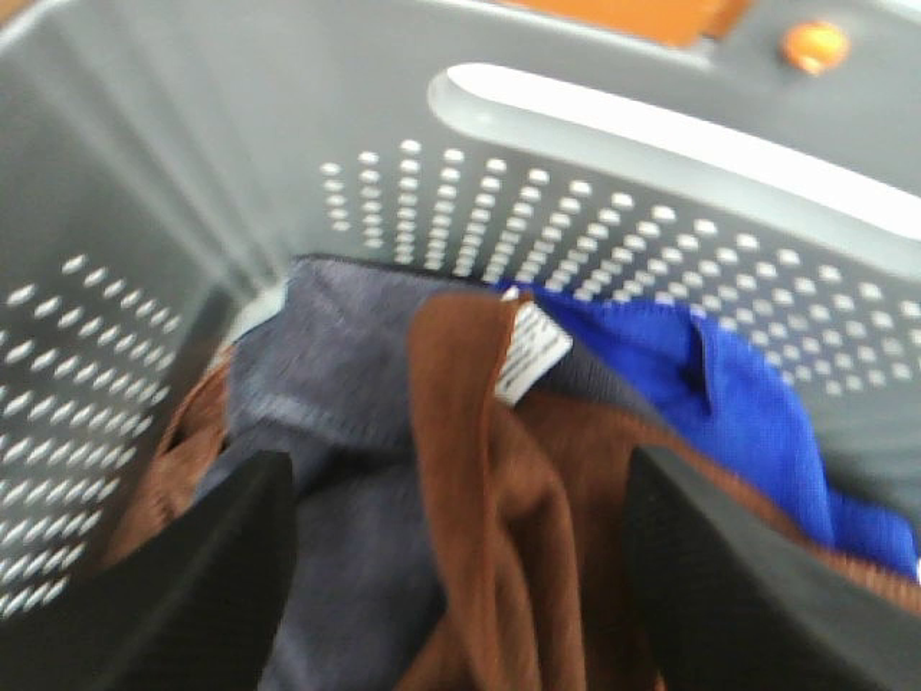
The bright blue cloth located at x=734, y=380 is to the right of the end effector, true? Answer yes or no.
Yes
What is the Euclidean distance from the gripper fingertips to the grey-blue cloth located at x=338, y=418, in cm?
Roughly 9.0 cm
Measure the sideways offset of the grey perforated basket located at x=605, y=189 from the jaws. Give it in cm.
Right by 3.4 cm
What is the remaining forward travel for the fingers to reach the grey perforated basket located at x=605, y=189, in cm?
Roughly 6.0 cm
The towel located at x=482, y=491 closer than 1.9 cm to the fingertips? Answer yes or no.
No
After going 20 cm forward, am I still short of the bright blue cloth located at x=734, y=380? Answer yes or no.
No
